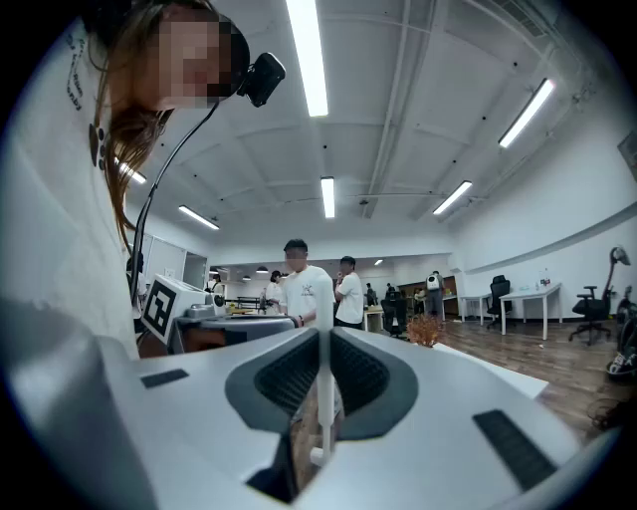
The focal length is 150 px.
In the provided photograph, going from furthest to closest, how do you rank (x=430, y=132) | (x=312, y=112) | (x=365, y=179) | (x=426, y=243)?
(x=426, y=243), (x=365, y=179), (x=430, y=132), (x=312, y=112)

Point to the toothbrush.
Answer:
(324, 398)

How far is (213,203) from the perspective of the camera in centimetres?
382.0

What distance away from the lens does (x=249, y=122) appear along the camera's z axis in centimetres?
183.0

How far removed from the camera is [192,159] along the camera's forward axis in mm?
2282

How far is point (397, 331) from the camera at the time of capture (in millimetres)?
2398

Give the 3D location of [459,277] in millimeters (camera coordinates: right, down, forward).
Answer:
(4574, 831, 3921)

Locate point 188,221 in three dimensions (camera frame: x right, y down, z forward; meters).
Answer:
(-4.357, -1.010, 3.944)

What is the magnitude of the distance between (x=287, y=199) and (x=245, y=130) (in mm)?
2099

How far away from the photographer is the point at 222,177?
2.95 m

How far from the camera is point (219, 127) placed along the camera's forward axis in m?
1.79

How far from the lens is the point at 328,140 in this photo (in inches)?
89.81

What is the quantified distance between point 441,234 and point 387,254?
84.64 inches

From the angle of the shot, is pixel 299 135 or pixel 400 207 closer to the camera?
pixel 299 135

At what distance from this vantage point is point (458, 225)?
3748 mm

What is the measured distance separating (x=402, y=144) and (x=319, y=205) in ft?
8.84

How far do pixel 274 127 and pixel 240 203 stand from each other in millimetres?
2610

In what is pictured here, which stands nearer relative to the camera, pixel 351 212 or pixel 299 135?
pixel 299 135
